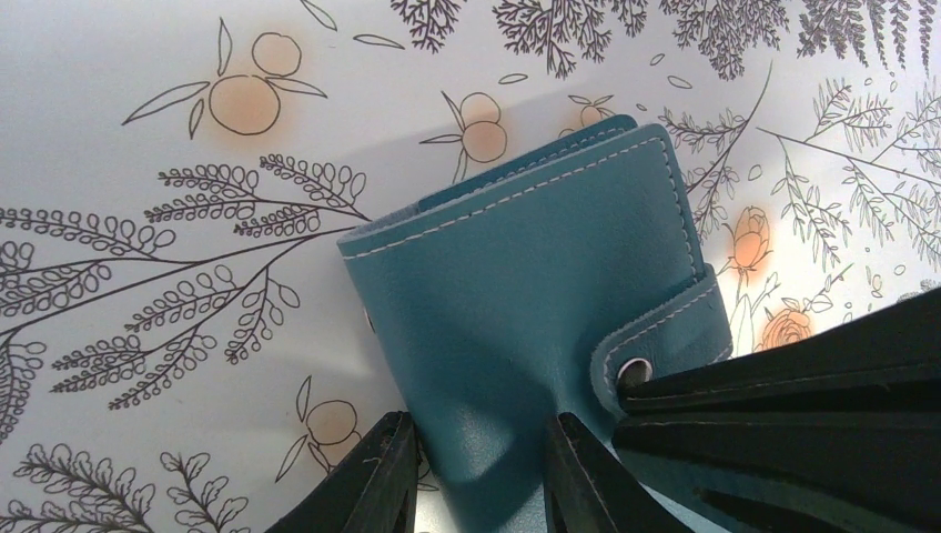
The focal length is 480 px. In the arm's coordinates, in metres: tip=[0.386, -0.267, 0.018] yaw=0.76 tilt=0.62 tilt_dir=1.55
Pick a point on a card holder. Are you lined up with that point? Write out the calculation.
Card holder: pixel (534, 280)
Going straight down, the gripper lands at: (481, 438)
Gap right in the picture ≈ 0.007 m
Gap up in the picture ≈ 0.031 m
Picture right, in the arm's axes = (cos(yaw), sin(yaw)) = (cos(0.76), sin(0.76)) = (0.725, 0.689)
Picture up, in the arm's axes = (-sin(yaw), cos(yaw)) = (-0.689, 0.725)
Move = gap right × picture right + gap up × picture up = 0.007 × (0.725, 0.689) + 0.031 × (-0.689, 0.725) = (-0.016, 0.027) m
Goal = tip + move = (0.386, -0.267) + (-0.016, 0.027) = (0.370, -0.240) m
Distance to move = √((-0.016)² + 0.027²) = 0.031 m
Lined up (within 0.02 m)? 0.031 ≥ 0.02, so no
